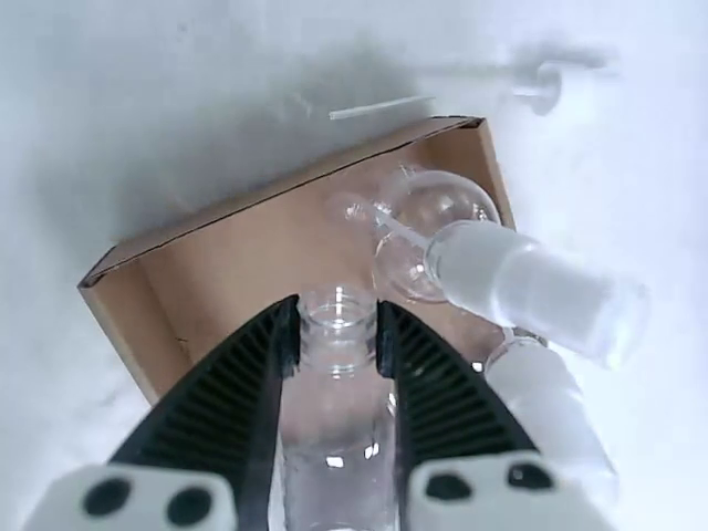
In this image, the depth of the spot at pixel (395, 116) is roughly 0.226m.
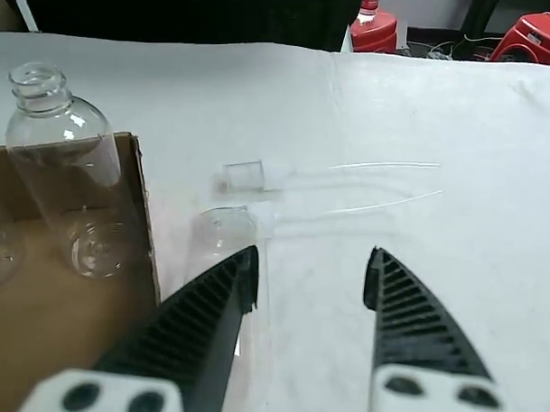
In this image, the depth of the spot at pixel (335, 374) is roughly 0.200m.
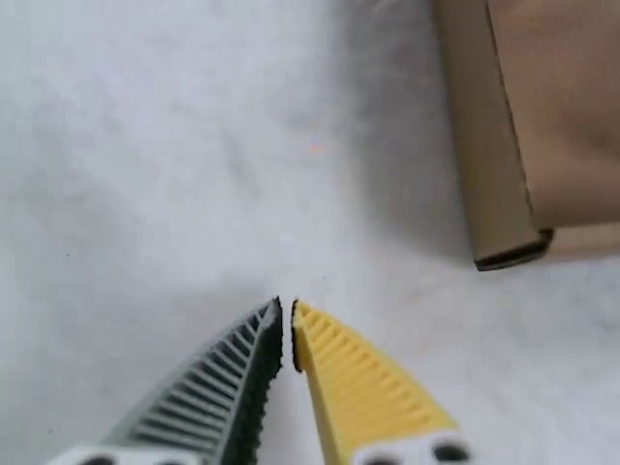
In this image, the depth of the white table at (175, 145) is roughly 0.168m.
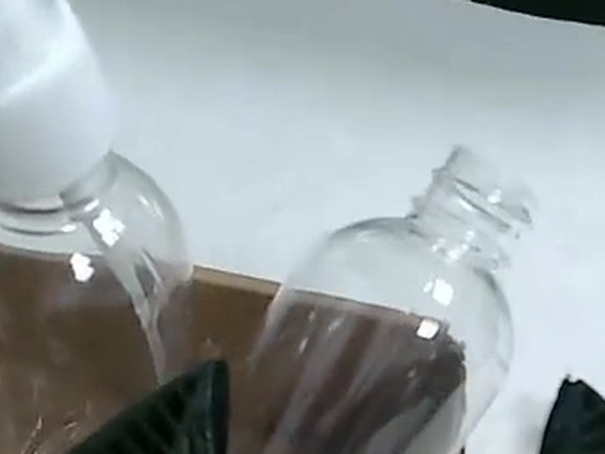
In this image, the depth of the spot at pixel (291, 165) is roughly 0.299m.
